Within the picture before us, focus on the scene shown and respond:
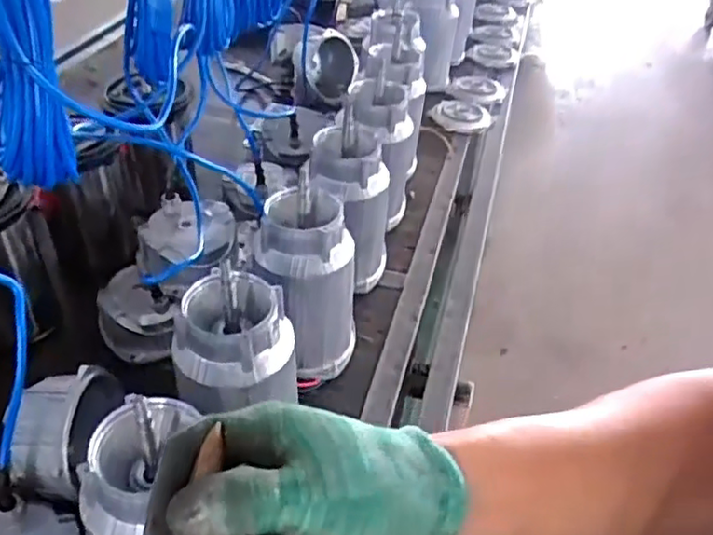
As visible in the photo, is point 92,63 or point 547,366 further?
point 547,366

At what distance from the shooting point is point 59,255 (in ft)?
3.224

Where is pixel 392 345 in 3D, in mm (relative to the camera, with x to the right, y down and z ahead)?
(48, 104, 860)

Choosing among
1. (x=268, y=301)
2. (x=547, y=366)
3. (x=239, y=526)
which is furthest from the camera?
(x=547, y=366)

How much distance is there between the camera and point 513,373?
2057 millimetres

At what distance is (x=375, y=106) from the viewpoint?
3.102ft

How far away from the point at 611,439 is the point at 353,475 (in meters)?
0.166

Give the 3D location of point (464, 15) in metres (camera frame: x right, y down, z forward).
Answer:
(0.242, -0.569, 1.470)

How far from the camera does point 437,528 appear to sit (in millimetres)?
307

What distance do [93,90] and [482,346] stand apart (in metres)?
1.345

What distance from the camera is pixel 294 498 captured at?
27.0 cm

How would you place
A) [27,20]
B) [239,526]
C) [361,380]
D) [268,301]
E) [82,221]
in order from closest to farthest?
[239,526]
[27,20]
[268,301]
[361,380]
[82,221]

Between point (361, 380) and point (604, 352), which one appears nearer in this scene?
point (361, 380)

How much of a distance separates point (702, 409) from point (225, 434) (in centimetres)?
28.4

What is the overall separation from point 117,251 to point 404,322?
0.491 metres

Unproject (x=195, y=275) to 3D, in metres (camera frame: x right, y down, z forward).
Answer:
(-0.204, 0.010, 0.801)

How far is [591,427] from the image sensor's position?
1.218 feet

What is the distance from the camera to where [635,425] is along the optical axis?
1.247 ft

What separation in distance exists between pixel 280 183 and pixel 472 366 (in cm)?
115.5

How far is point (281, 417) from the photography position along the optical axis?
301 mm

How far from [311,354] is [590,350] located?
1.652 metres

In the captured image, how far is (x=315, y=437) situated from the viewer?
29.2 centimetres

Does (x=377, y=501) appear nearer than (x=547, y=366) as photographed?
Yes
